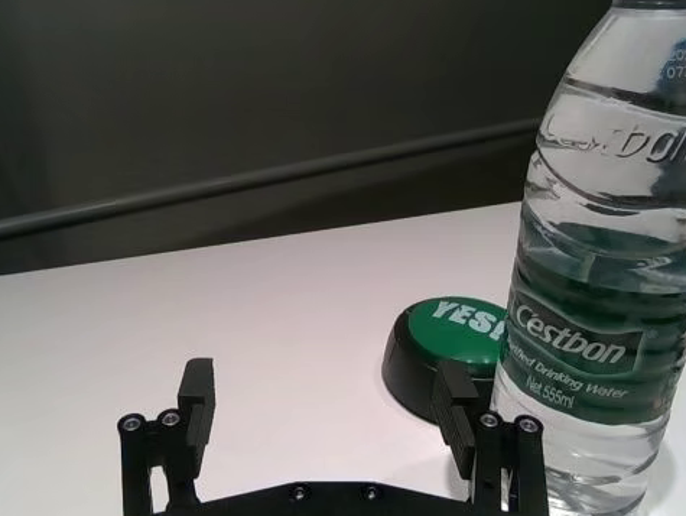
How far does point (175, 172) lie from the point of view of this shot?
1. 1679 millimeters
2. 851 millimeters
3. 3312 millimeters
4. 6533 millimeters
2
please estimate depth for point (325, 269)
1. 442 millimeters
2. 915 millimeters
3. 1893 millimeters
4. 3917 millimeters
1
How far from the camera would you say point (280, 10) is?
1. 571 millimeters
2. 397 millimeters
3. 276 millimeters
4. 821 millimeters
4
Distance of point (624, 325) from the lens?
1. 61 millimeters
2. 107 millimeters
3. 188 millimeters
3
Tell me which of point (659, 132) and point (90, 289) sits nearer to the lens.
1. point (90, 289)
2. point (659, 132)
2
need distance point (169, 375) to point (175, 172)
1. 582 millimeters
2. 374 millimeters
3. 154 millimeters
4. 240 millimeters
1
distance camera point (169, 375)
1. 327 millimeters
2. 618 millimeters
1
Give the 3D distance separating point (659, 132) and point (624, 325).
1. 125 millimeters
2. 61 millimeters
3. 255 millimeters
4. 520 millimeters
2
